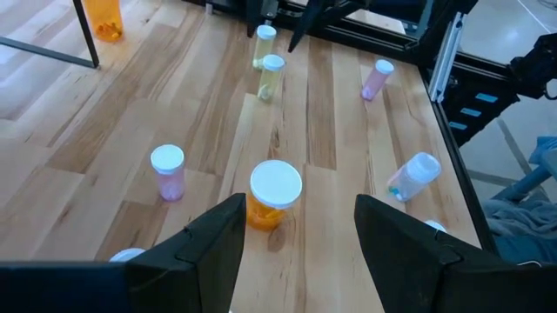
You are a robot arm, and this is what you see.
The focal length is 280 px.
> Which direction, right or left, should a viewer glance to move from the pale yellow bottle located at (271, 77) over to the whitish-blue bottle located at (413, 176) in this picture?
Right
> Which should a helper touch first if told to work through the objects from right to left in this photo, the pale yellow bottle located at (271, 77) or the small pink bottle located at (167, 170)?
The pale yellow bottle
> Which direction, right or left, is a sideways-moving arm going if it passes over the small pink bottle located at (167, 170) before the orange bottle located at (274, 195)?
Right
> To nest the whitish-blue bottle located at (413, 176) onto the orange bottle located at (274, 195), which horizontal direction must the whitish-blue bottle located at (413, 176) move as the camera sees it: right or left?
Left
